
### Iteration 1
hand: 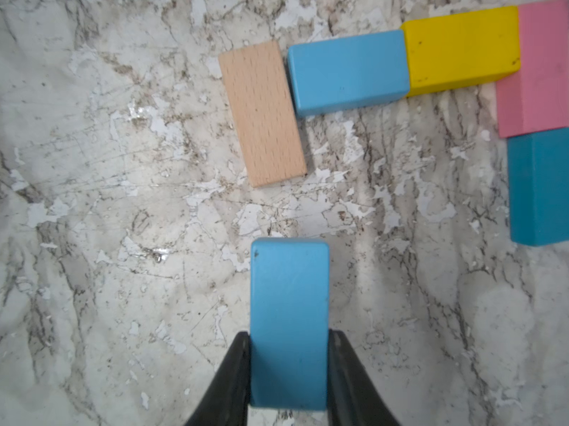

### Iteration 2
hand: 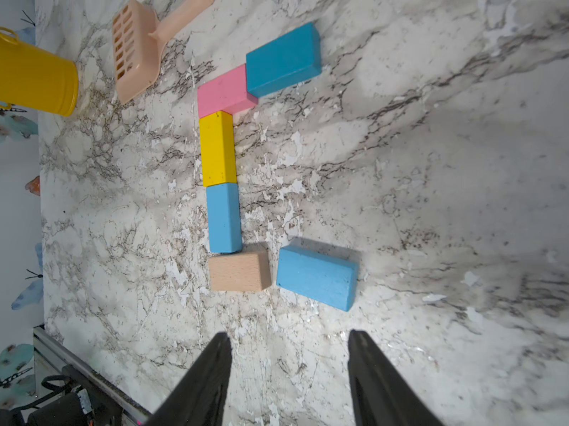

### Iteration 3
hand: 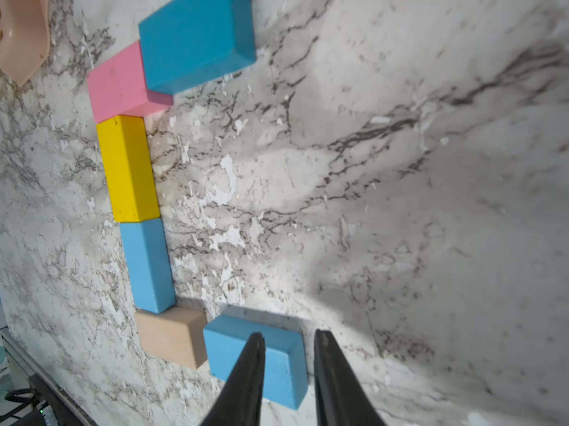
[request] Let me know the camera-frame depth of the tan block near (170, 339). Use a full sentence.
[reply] Along the camera's viewing axis, the tan block near (170, 339) is 15.4 cm out.
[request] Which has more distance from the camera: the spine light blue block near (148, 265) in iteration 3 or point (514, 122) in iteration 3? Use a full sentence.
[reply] Given point (514, 122) in iteration 3 and the spine light blue block near (148, 265) in iteration 3, the farther one from the lens is the spine light blue block near (148, 265) in iteration 3.
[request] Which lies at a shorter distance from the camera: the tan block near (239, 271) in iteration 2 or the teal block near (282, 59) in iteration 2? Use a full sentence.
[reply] Between the tan block near (239, 271) in iteration 2 and the teal block near (282, 59) in iteration 2, the one closer to the camera is the teal block.
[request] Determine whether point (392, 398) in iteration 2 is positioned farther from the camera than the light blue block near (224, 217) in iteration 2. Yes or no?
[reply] No
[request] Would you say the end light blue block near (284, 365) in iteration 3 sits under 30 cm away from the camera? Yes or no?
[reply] Yes
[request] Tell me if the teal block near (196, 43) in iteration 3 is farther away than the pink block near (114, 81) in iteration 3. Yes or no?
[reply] No
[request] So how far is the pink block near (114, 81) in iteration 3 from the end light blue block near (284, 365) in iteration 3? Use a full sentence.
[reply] The estimated distance from the end light blue block near (284, 365) in iteration 3 to the pink block near (114, 81) in iteration 3 is 16.9 cm.
